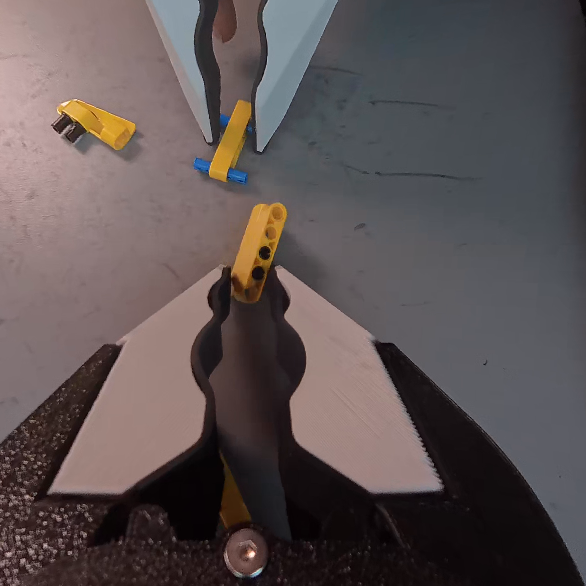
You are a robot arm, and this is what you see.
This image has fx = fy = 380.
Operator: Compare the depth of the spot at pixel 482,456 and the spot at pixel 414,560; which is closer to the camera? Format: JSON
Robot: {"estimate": "spot at pixel 414,560"}
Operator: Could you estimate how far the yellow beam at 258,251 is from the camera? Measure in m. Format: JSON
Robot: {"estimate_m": 0.141}
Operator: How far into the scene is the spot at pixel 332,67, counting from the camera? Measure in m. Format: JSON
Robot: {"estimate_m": 0.189}
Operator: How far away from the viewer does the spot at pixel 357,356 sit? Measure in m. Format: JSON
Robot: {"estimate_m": 0.094}
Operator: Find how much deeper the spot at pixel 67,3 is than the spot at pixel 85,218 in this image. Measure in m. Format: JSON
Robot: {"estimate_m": 0.031}
